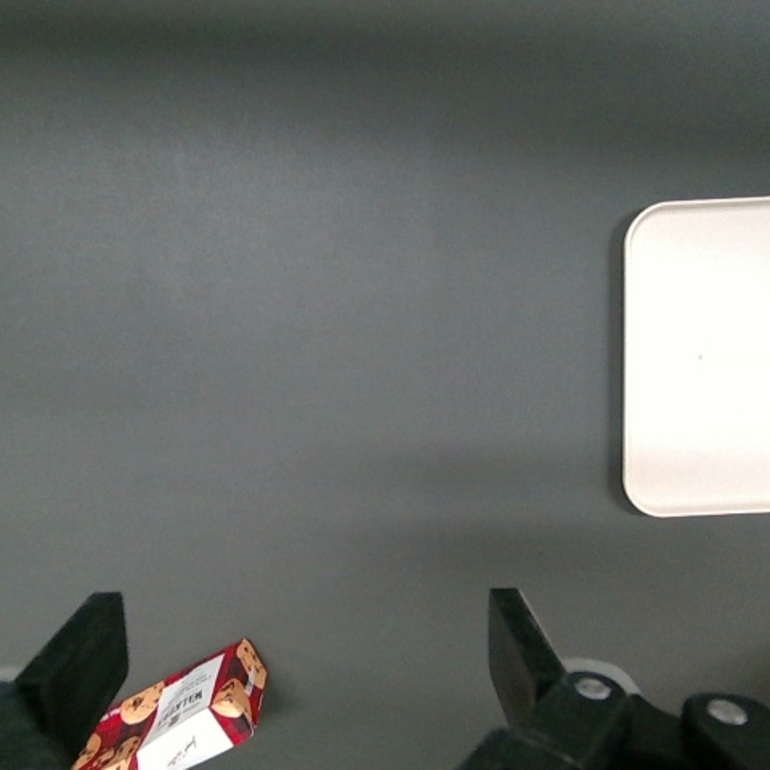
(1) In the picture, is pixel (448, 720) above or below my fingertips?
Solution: below
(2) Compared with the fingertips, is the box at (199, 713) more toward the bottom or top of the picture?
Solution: bottom
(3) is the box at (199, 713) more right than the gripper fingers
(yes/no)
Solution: no
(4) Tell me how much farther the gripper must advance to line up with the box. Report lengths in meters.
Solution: 0.291 meters
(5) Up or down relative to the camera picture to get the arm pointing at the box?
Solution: down
